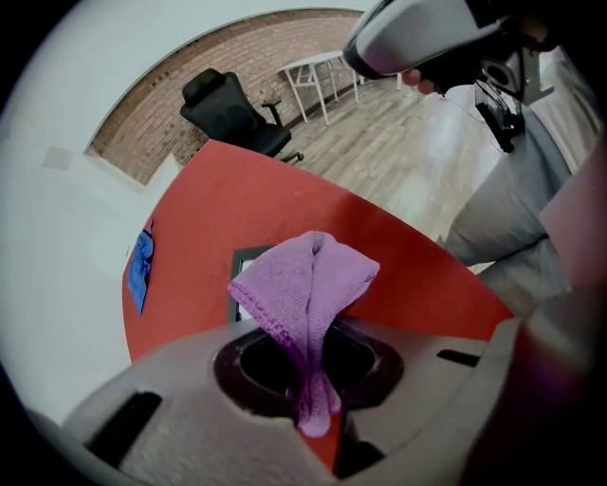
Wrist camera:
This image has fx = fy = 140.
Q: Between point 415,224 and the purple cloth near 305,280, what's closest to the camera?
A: The purple cloth near 305,280
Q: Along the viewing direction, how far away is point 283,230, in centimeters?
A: 18.1 centimeters
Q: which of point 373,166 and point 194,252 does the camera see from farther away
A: Point 373,166
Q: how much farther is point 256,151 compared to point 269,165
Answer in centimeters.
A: 63.8 centimeters
